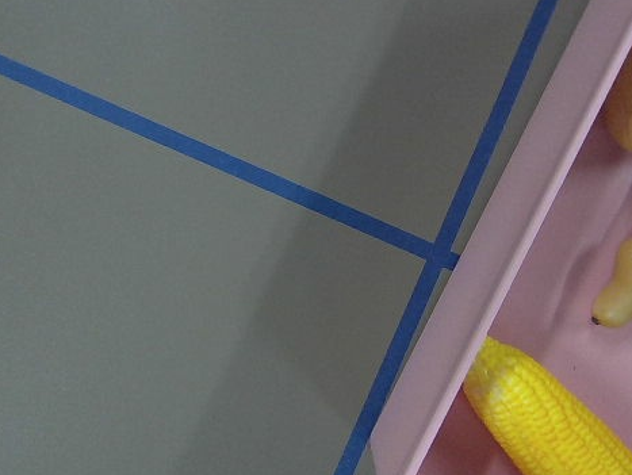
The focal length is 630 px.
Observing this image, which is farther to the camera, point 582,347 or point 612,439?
point 582,347

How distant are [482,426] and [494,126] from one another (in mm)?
167

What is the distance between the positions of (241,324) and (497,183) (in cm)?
16.2

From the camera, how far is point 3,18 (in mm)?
336

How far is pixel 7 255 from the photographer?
0.335 metres

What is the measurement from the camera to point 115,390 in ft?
1.115

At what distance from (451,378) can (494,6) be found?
0.706 ft

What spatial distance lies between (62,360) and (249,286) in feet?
0.363

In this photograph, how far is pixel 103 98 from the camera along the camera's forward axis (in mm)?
340

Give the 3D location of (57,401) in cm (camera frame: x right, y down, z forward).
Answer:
(-14.2, 9.0, 33.7)

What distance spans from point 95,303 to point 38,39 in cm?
14.8

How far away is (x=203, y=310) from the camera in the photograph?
344 millimetres

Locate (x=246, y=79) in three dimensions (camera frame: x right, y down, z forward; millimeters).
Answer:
(-38, -87, 347)

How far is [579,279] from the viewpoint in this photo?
36.1 cm

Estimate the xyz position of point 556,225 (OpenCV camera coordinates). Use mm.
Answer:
(133, -7, 359)

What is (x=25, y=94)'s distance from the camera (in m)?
0.337

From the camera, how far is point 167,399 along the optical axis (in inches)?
13.48

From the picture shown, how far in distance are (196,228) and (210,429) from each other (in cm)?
11.2

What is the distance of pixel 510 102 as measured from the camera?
1.177 feet
